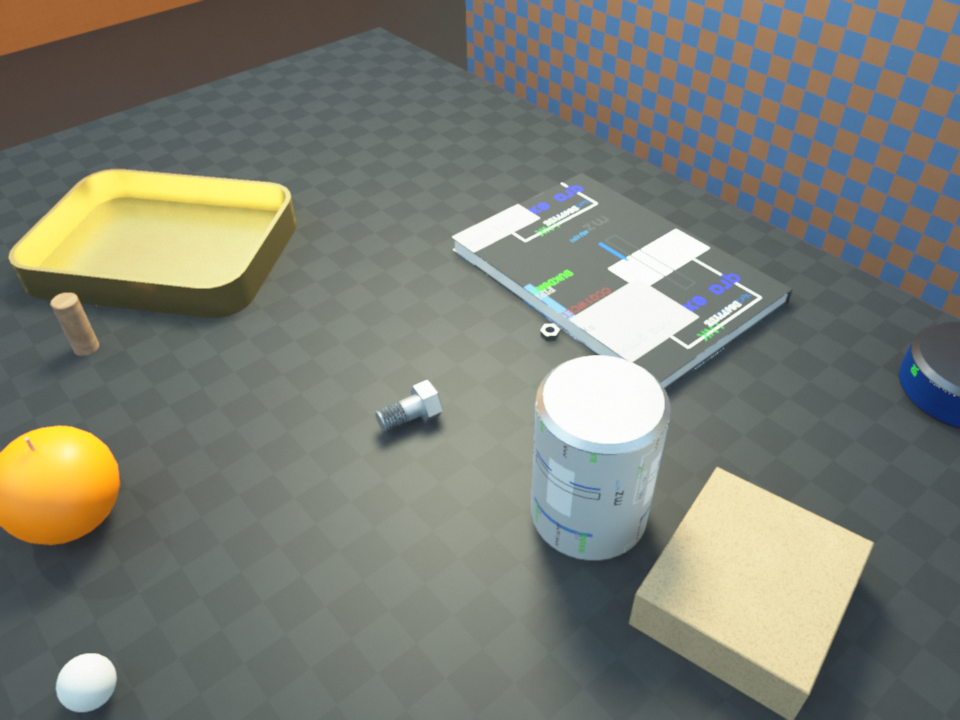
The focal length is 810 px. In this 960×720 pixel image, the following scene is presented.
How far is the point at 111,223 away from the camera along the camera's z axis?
0.764m

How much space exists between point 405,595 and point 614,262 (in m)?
0.344

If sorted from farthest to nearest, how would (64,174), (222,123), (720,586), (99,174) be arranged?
(222,123), (64,174), (99,174), (720,586)

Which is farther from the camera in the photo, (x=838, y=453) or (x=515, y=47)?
(x=515, y=47)

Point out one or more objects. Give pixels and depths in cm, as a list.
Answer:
- can (596, 455): 42.3 cm
- box (752, 590): 44.1 cm

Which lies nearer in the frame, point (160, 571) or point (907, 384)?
point (160, 571)

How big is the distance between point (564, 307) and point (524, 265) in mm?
63

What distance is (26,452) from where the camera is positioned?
478 mm

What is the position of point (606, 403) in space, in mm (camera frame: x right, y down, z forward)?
(69, 24, 441)

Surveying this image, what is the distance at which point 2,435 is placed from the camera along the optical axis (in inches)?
22.75

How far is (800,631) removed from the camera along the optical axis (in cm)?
42.4

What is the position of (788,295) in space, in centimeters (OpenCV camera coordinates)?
(25.4, -5.3, 66.4)

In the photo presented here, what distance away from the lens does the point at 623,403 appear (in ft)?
1.447

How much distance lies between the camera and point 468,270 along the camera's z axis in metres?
0.708

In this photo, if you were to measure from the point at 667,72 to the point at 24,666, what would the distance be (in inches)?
34.32

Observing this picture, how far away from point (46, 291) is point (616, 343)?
478mm

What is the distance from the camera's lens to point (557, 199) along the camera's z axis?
0.760 m

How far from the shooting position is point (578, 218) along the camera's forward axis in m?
0.737
